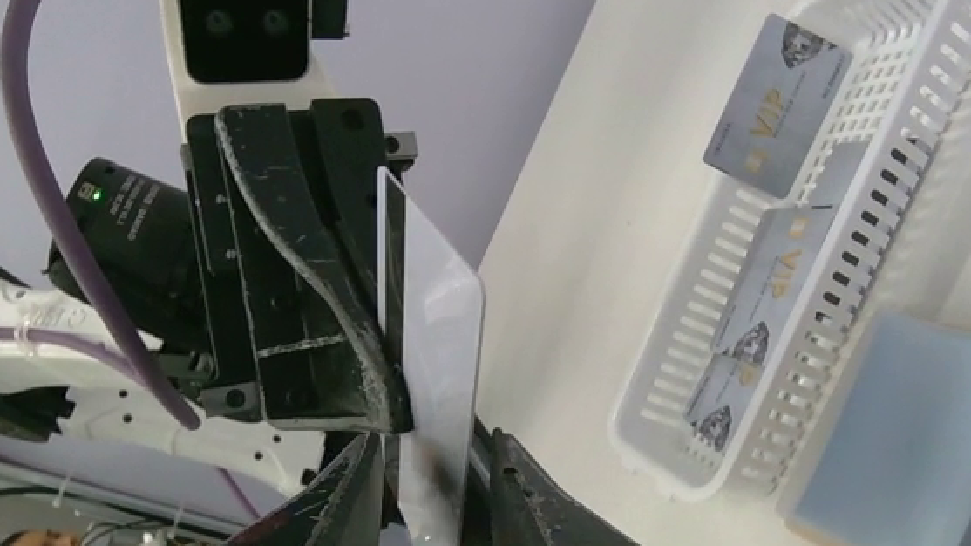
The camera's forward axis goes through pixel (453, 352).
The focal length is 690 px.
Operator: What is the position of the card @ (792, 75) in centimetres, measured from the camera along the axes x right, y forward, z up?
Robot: (18.4, 36.7, 15.0)
